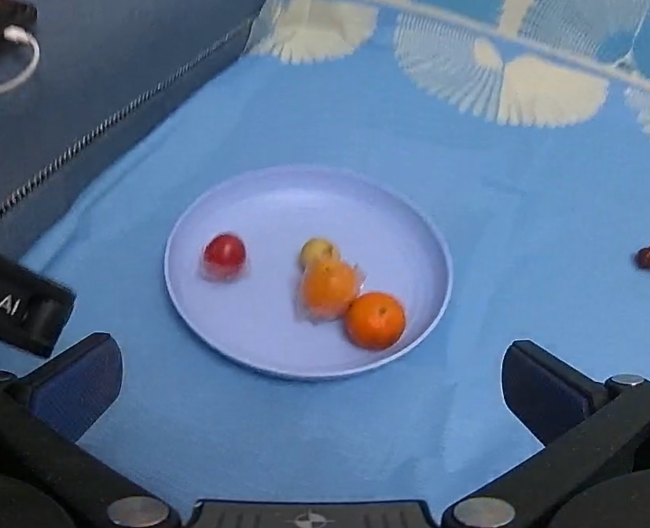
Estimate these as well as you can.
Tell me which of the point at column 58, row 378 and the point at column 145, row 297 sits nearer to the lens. point at column 58, row 378
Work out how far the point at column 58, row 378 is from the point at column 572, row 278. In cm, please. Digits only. 41.8
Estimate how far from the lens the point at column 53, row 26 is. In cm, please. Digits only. 40.2
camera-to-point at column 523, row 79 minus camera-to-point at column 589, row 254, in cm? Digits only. 18.2
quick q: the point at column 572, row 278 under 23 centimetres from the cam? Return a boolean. False
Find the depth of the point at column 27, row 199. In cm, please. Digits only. 40.4
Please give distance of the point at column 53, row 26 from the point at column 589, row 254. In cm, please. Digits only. 47.6
